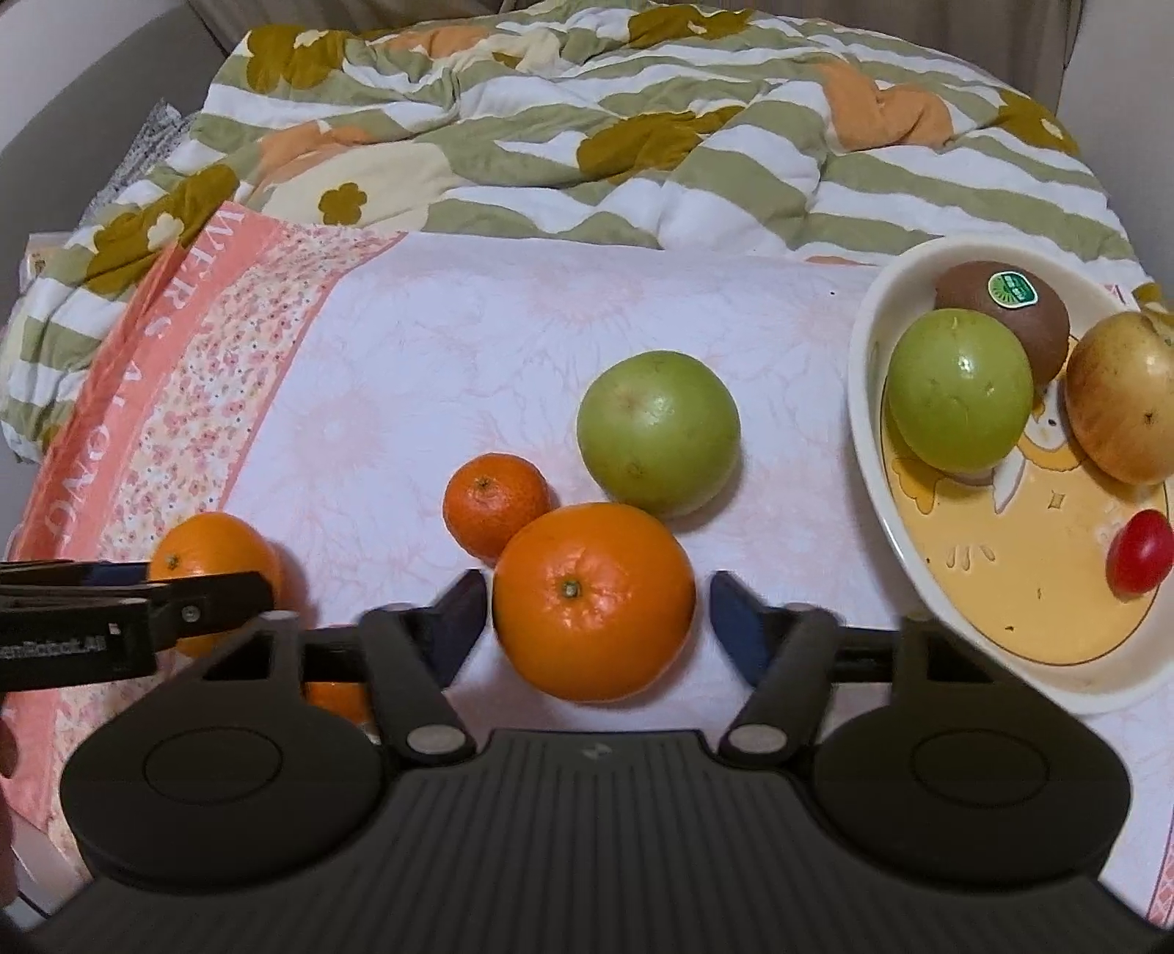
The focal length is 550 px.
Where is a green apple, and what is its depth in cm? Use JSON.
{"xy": [659, 431], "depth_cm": 15.8}
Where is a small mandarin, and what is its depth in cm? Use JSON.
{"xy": [496, 514], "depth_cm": 16.8}
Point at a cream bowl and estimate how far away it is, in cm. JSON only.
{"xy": [874, 441], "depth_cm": 15.3}
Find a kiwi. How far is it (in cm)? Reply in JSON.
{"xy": [1010, 309], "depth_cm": 15.7}
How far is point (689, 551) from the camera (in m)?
0.18
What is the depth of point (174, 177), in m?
0.70
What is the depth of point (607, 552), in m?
0.14
